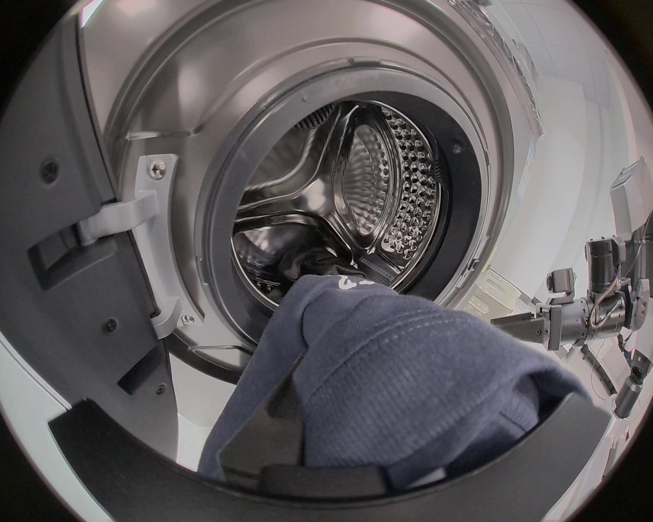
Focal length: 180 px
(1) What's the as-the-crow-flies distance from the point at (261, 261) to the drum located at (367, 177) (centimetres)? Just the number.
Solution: 34.1
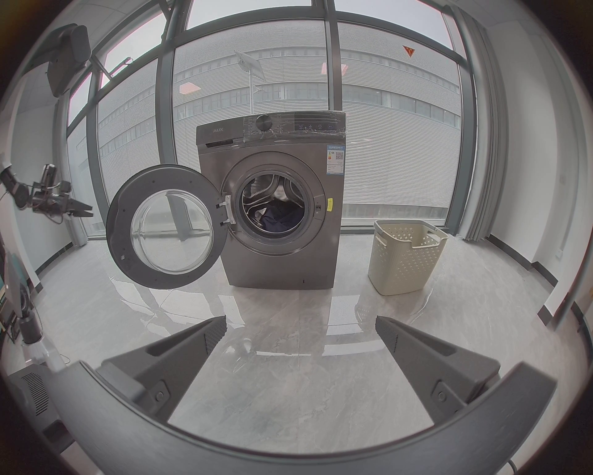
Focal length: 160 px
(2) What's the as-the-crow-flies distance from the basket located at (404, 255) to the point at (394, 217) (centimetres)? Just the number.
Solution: 105.4
